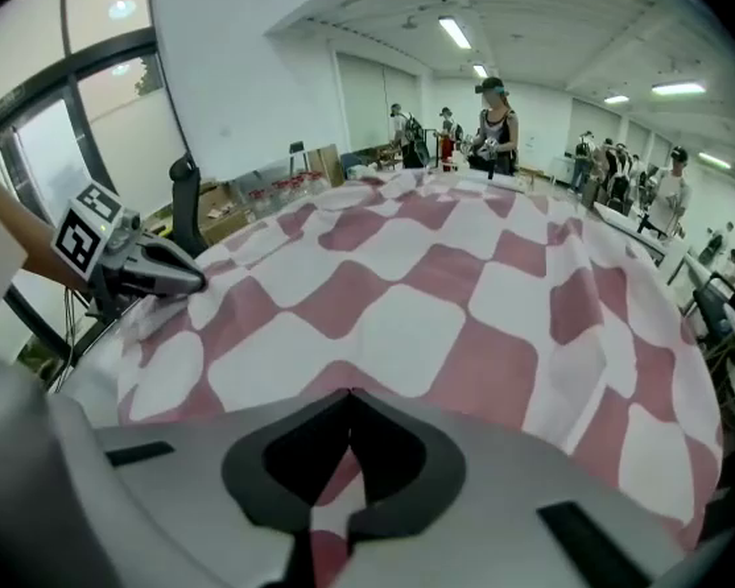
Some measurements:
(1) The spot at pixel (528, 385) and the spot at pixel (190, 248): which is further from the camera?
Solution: The spot at pixel (190, 248).
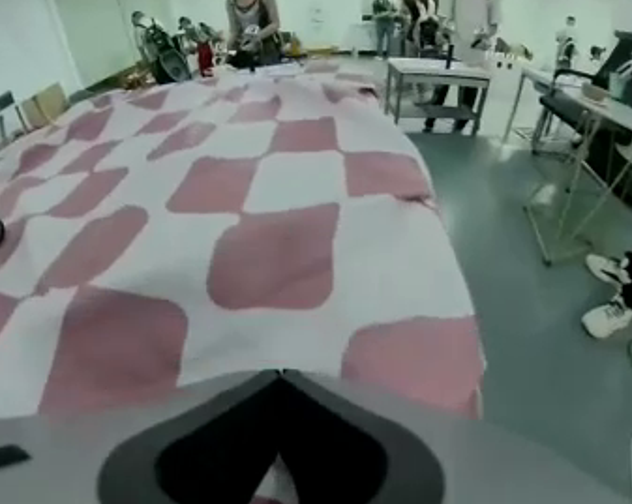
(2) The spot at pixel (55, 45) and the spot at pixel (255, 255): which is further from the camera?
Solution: The spot at pixel (55, 45).
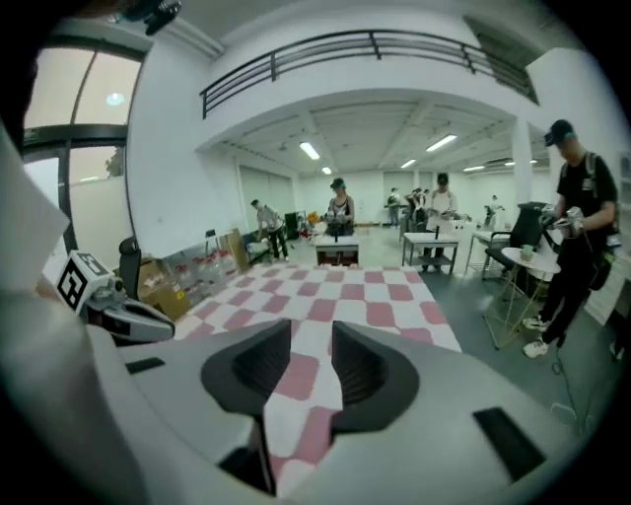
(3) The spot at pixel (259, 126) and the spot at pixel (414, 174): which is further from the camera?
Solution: The spot at pixel (414, 174).
